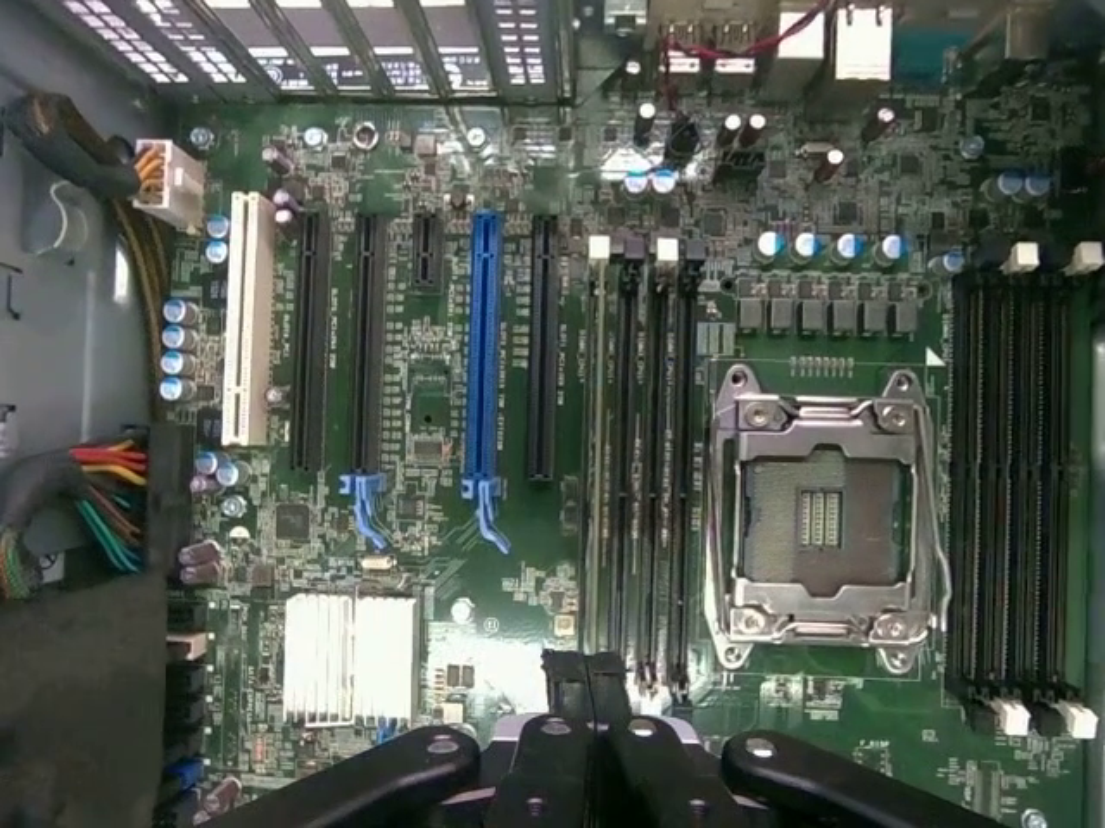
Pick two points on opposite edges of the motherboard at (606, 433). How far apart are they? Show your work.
True size ≈ 31.5 cm
Edges: (179, 422), (1085, 446)
Size in the image = √((1085 − 179)² + (446 − 422)²) = 906 px
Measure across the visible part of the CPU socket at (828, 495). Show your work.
True size ≈ 8.3 cm
Edges: (824, 643), (832, 397)
Size in the image = √((832 − 824)² + (643 − 397)²) = 246 px
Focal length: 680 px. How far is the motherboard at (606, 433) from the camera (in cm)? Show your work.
Depth = focal length × true size / size in the image = 680 × 31.5 / 906 = 23.6 cm
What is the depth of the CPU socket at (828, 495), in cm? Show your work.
Depth = focal length × true size / size in the image = 680 × 8.3 / 246 = 22.9 cm
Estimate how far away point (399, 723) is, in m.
0.23
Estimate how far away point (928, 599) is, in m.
0.23
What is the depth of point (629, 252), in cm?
21.7
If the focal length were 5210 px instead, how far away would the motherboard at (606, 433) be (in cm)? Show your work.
Depth = focal length × true size / size in the image = 5210 × 31.5 / 906 = 181.1 cm
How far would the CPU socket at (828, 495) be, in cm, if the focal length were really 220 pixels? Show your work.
Depth = focal length × true size / size in the image = 220 × 8.3 / 246 = 7.4 cm
